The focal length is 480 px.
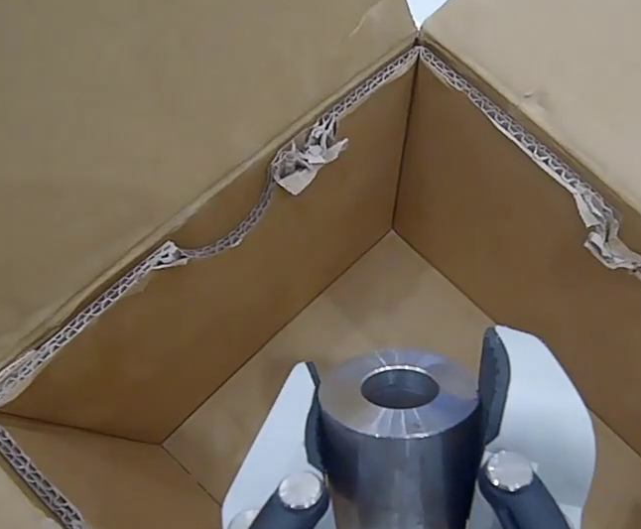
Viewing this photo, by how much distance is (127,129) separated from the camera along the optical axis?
0.615 ft

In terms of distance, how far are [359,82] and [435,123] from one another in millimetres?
50

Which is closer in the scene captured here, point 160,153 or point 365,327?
point 160,153

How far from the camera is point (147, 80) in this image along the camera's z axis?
18.6 cm

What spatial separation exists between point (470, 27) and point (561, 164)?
78 millimetres

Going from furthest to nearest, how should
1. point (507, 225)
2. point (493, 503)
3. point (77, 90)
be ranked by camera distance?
point (507, 225) → point (77, 90) → point (493, 503)

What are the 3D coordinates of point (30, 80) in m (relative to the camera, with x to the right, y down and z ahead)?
(-0.088, -0.055, 0.170)

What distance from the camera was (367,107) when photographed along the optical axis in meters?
0.23

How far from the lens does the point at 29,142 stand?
175 mm

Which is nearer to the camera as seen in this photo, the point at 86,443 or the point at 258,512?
the point at 258,512

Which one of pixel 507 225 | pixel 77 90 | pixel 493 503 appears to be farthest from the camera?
pixel 507 225

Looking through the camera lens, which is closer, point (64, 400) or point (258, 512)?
point (258, 512)

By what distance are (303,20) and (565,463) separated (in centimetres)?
18.9

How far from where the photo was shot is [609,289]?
0.22 metres

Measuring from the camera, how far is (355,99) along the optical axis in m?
0.23

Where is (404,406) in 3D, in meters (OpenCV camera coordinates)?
(0.018, 0.034, 0.110)

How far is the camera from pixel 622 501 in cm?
27.4

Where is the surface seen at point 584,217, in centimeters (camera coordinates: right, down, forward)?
(11.6, -2.1, 20.2)

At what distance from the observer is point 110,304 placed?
200 mm

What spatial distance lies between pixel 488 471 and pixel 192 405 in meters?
0.27

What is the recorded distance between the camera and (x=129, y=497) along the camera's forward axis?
0.699 ft

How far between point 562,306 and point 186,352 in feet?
0.69

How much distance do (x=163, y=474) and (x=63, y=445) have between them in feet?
0.25
